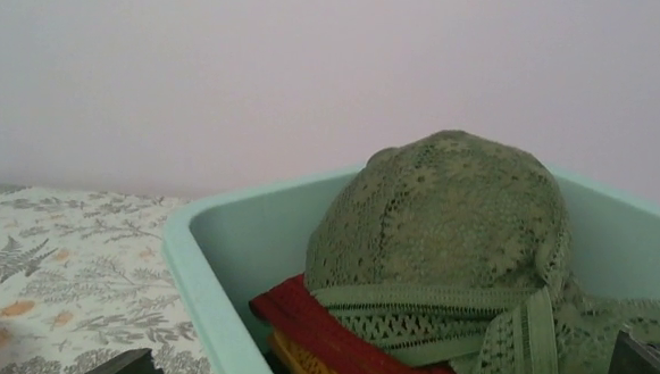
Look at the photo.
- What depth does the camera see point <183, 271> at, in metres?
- The camera is 0.191 m from point <183, 271>.
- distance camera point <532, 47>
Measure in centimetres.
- 44.2 cm.
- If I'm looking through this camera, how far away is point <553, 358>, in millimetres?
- The depth is 122 mm.
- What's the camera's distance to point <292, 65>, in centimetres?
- It's 51.0 cm away.
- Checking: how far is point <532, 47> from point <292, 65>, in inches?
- I'd say 9.3 in.
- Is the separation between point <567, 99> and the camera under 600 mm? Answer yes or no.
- yes
